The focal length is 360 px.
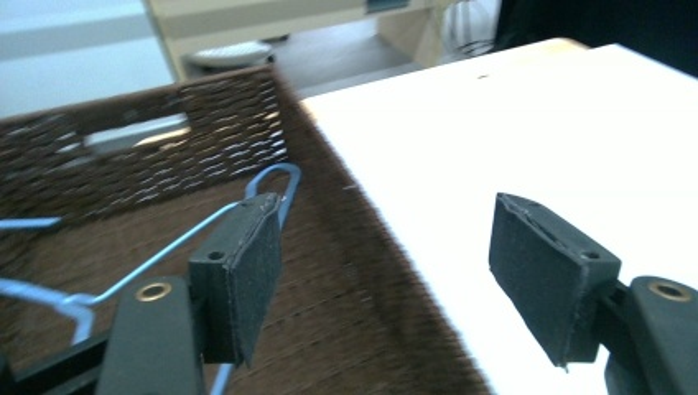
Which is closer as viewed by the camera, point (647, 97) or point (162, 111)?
point (162, 111)

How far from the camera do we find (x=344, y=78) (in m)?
1.705

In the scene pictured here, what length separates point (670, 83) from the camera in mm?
534

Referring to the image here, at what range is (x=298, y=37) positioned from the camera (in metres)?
2.035

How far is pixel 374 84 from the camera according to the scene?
0.577m

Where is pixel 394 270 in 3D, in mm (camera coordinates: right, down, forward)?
(27, 43, 212)

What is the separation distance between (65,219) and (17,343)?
0.115 m

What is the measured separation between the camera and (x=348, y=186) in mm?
228

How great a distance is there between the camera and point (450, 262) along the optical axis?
32.0 centimetres

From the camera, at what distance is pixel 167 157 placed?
344 millimetres

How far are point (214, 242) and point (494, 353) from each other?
25.5 centimetres

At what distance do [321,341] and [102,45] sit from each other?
128.1cm

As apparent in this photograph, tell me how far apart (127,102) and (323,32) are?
1.987 m

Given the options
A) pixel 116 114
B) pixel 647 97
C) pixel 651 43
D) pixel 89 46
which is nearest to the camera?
pixel 116 114

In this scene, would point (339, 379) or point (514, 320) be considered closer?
point (339, 379)

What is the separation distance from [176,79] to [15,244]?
3.700ft

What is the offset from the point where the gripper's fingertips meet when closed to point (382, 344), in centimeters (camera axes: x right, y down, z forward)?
(1.5, 10.2, 15.2)

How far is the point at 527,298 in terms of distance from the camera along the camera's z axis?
0.086 meters

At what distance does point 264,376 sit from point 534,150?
1.245ft

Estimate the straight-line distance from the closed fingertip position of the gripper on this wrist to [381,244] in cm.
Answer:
10.5

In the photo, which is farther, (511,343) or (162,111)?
(162,111)

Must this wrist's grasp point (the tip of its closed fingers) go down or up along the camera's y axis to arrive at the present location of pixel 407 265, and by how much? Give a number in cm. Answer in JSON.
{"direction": "down", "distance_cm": 2.9}

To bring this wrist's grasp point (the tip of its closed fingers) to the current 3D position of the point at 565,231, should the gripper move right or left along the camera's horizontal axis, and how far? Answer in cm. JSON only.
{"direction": "right", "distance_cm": 3.9}

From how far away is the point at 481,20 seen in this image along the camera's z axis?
1.702 metres

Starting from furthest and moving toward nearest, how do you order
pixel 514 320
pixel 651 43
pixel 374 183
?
pixel 651 43
pixel 374 183
pixel 514 320

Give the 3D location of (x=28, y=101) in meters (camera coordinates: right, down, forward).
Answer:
(-1.019, -0.307, 1.127)

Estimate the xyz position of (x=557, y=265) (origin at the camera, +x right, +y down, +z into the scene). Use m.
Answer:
(0.044, 0.014, 0.075)
